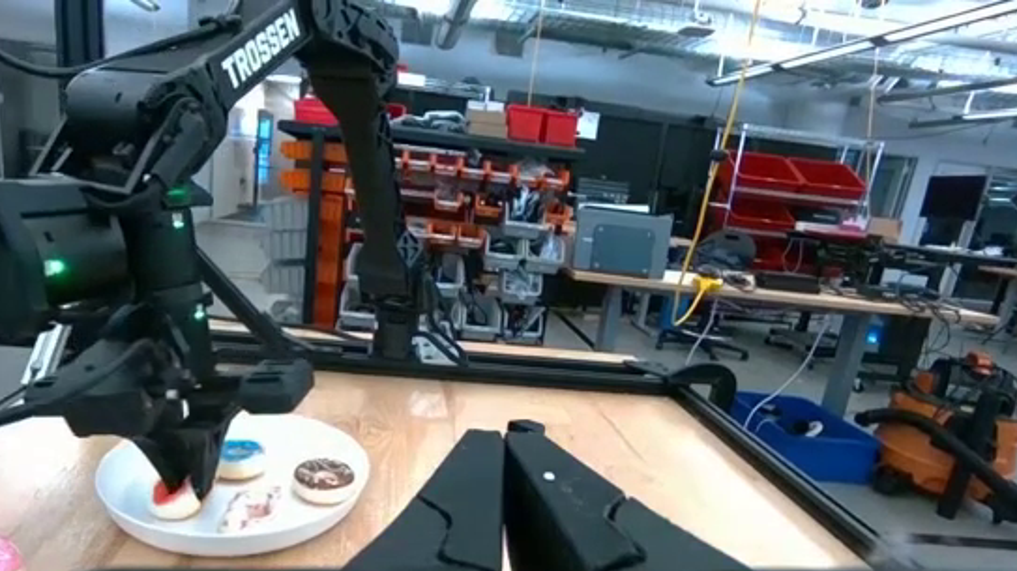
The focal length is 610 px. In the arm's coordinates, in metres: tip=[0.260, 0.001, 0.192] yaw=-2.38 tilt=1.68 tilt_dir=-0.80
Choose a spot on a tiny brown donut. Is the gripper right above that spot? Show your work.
Tiny brown donut: at (323, 476)
Going straight down, the gripper lands: below the image
Gap right in the image ≈ -0.083 m
Gap up in the image ≈ 0.323 m
Image right, in the arm's axes = (cos(yaw), sin(yaw)) = (cos(-2.38), sin(-2.38)) = (-0.724, -0.690)
Image up, in the arm's axes = (-sin(yaw), cos(yaw)) = (0.690, -0.724)
Move = gap right · image right + gap up · image up = -0.083 · (-0.724, -0.690) + 0.323 · (0.690, -0.724) = (0.283, -0.177) m
Target = tip + move = (0.260, 0.001) + (0.283, -0.177) = (0.543, -0.176) m
Distance to move = √(0.283² + (-0.177)²) = 0.334 m
Lined up (within 0.02 m)? 0.334 ≥ 0.02, so no
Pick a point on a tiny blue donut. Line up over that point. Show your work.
Tiny blue donut: at (240, 467)
Going straight down, the gripper lands: below the image
Gap right in the image ≈ -0.148 m
Gap up in the image ≈ 0.325 m
Image right, in the arm's axes = (cos(yaw), sin(yaw)) = (cos(-2.38), sin(-2.38)) = (-0.724, -0.690)
Image up, in the arm's axes = (-sin(yaw), cos(yaw)) = (0.690, -0.724)
Move = gap right · image right + gap up · image up = -0.148 · (-0.724, -0.690) + 0.325 · (0.690, -0.724) = (0.331, -0.133) m
Target = tip + move = (0.260, 0.001) + (0.331, -0.133) = (0.591, -0.132) m
Distance to move = √(0.331² + (-0.133)²) = 0.357 m
Lined up before moving (within 0.02 m)? 0.357 ≥ 0.02, so no
